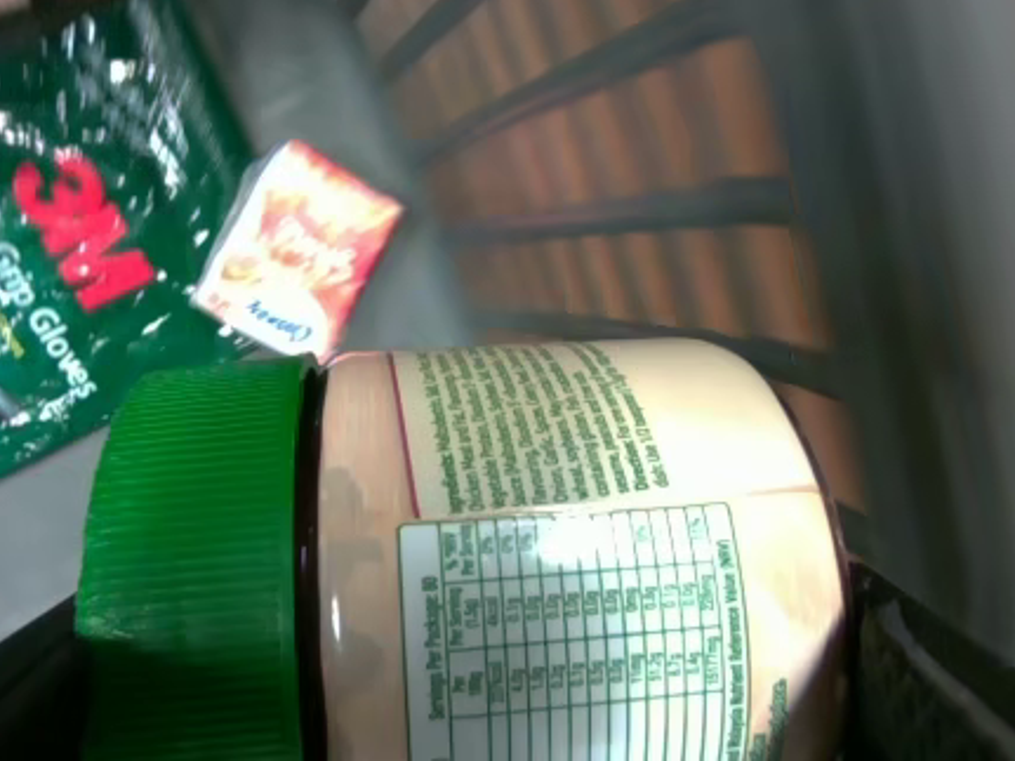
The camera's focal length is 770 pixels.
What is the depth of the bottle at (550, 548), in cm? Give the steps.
Physical size: about 7.4 cm
Endpoints: (85, 548), (837, 548)
Size in pixels = 837 - 85 = 752 px
Distance from the camera = focal length * physical size / size in pixels = 770 * 7.4 / 752 = 7.6 cm
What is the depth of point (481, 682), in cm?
6.8
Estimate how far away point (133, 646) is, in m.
0.069
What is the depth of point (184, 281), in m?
0.299
